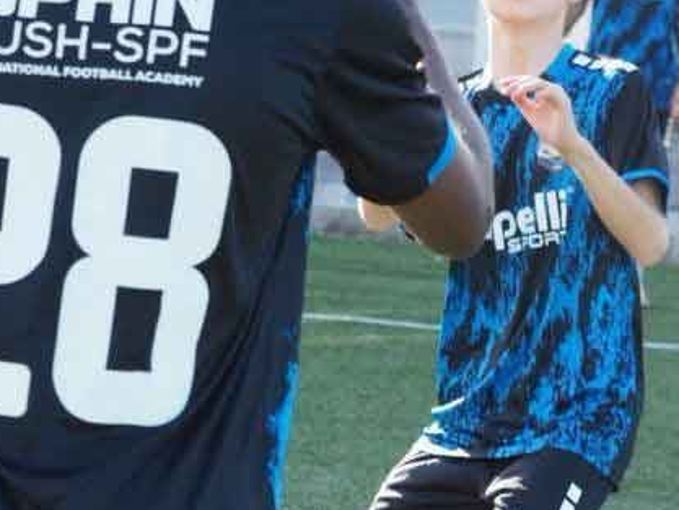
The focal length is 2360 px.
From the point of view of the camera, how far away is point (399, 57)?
85.1 inches

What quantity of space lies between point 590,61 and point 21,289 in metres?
2.20

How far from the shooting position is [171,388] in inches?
81.7

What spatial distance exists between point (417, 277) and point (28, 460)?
8.85 m

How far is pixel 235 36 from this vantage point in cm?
208

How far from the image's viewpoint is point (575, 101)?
4.04 m

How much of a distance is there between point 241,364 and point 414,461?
70.0 inches

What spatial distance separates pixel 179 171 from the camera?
206 centimetres

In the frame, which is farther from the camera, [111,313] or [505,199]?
[505,199]

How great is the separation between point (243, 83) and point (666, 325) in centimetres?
816

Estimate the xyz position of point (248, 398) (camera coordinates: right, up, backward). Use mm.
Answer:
(-81, -128, -2128)

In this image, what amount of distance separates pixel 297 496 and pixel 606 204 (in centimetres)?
274

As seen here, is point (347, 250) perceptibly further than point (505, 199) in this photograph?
Yes

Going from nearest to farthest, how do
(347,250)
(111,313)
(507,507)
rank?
(111,313), (507,507), (347,250)

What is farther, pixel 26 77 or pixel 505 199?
pixel 505 199

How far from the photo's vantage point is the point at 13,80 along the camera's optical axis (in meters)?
2.08

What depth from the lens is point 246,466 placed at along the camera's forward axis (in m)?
2.12

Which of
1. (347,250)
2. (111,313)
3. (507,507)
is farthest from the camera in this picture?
(347,250)

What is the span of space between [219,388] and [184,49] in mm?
303

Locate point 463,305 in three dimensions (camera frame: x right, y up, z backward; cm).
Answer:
(21, -8, -392)

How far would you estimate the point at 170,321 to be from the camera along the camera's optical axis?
6.79 ft

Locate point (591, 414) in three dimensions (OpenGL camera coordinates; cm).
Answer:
(41, -26, -382)

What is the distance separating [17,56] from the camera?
208 centimetres
